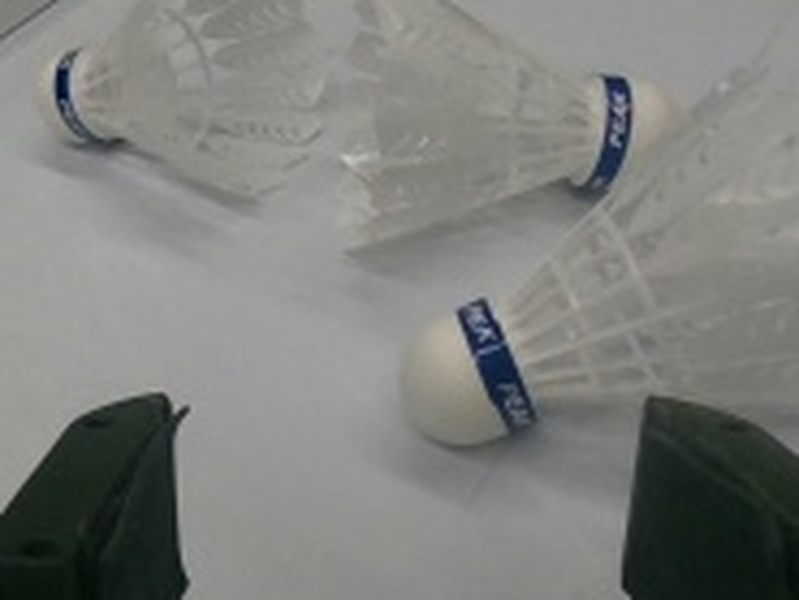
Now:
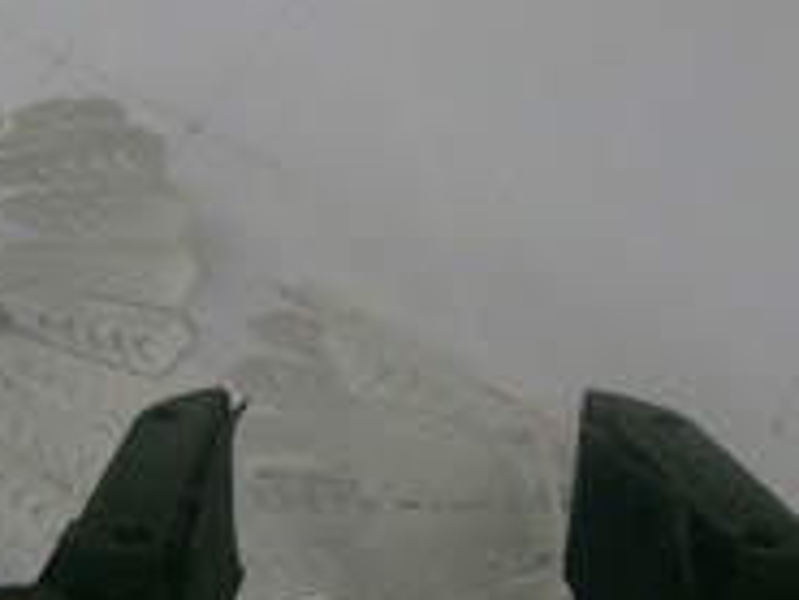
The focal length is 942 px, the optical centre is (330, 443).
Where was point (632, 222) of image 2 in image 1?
[610, 51]
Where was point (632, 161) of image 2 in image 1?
[609, 28]
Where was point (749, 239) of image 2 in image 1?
[693, 49]
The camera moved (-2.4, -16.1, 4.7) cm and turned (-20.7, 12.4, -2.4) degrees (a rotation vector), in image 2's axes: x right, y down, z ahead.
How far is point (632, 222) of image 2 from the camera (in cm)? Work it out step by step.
In image 1: (610, 51)
Lens distortion: small
Corrected for the turn = (610, 51) rotated by (20.7, -12.4, 2.4) degrees = (466, -397)
Disparity in y = -397 - 222 = -619 px
Pixels from centre = -397 - 443 = -840 px
Depth = (focal length * move down - pixels from centre * move ahead) / disparity = (942 * (-16.1) - (-840) * 4.7) / (-619) = (-15166.2 - (-3948)) / (-619) = -11218.2 / (-619) = 18.1 cm
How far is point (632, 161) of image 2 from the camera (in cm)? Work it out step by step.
In image 1: (609, 28)
Lens distortion: small
Corrected for the turn = (609, 28) rotated by (20.7, -12.4, 2.4) degrees = (469, -432)
Disparity in y = -432 - 161 = -593 px
Pixels from centre = -432 - 443 = -875 px
Depth = (focal length * move down - pixels from centre * move ahead) / disparity = (942 * (-16.1) - (-875) * 4.7) / (-593) = (-15166.2 - (-4112.5)) / (-593) = -11053.7 / (-593) = 18.6 cm
